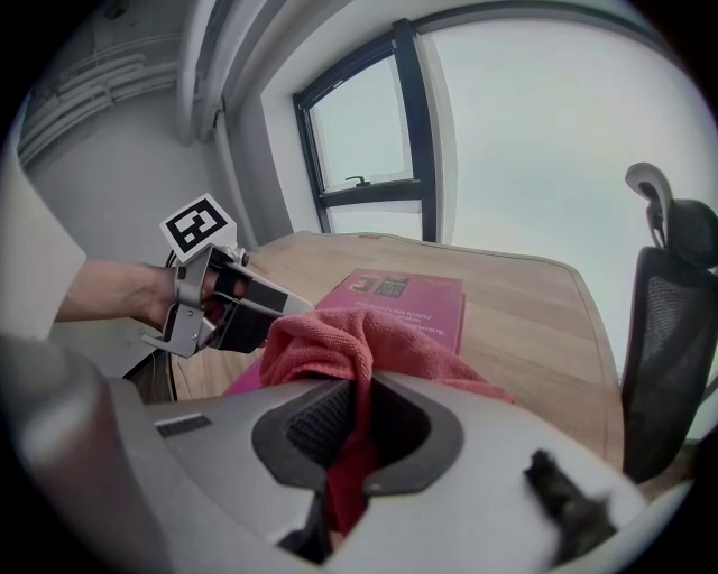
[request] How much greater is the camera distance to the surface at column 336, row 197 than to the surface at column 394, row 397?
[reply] The surface at column 336, row 197 is 1.102 m farther back.
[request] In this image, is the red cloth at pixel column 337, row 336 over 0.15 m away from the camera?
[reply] no
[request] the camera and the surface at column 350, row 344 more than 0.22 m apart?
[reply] no
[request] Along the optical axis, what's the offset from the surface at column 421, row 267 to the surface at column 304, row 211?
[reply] The surface at column 304, row 211 is farther by 0.859 m.
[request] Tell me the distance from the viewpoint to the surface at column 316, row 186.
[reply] I'd say 1.213 m.
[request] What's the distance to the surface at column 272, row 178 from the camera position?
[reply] Estimated at 1.062 m.
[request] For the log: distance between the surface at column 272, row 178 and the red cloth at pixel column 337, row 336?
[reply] Best guess: 1.454 m.
